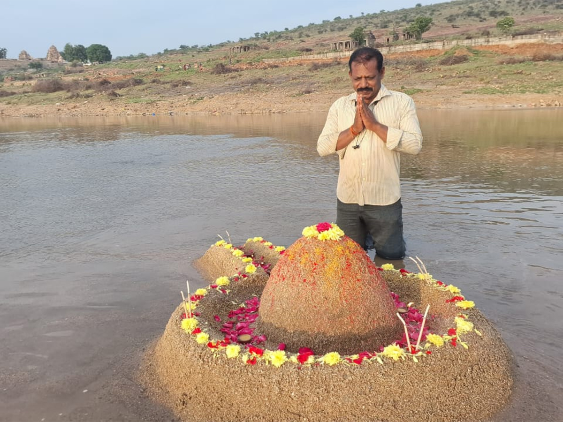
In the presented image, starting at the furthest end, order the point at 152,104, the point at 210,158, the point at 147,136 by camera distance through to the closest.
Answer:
the point at 152,104, the point at 147,136, the point at 210,158

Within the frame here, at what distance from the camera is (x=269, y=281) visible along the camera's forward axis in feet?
10.9

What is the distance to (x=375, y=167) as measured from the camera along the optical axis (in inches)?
158

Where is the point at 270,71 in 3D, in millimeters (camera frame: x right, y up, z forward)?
(-989, 12517, 40625)

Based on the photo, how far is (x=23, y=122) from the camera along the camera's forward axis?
30.6m

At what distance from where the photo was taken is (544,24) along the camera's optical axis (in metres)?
49.6

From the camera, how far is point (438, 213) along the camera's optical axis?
763 centimetres

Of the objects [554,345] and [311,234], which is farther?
[554,345]

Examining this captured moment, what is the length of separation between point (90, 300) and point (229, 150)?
35.3 feet

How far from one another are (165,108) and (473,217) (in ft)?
94.1

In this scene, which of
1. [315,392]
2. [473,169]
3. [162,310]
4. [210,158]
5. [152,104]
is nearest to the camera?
[315,392]

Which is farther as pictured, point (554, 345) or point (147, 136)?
point (147, 136)

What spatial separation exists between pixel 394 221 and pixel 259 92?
97.9ft

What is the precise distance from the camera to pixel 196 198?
31.1 ft

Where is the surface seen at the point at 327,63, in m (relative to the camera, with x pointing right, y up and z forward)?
(3.99, 12.74, 39.12)

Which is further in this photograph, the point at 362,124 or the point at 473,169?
the point at 473,169

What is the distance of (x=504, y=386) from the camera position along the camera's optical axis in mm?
3006

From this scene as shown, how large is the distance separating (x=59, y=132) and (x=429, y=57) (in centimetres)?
2798

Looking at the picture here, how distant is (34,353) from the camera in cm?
392

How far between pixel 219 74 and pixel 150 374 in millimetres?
41092

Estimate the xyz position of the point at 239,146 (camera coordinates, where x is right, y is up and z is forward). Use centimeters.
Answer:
(-148, 227, 1596)

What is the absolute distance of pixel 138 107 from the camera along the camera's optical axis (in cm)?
3362

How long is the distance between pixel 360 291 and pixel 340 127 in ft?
5.17
